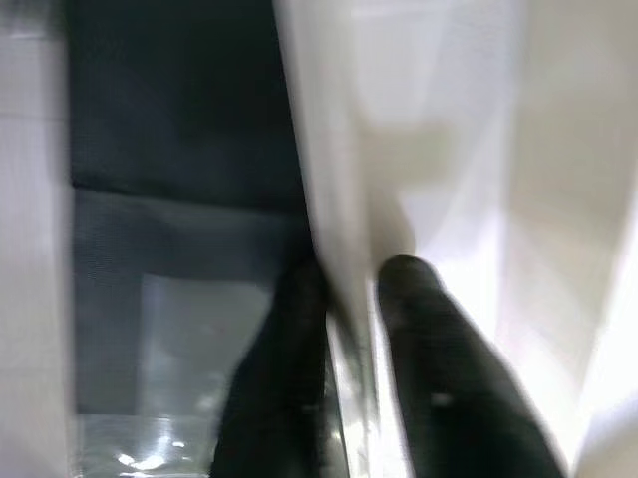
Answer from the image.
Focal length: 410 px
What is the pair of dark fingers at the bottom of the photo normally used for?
They are used for gripping and holding objects.

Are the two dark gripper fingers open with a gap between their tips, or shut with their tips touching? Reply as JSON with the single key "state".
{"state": "open"}

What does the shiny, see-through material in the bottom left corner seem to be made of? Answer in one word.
Plastic

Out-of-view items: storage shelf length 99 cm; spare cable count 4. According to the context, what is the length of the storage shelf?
99 cm

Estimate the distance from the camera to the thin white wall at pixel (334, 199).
3.6 inches

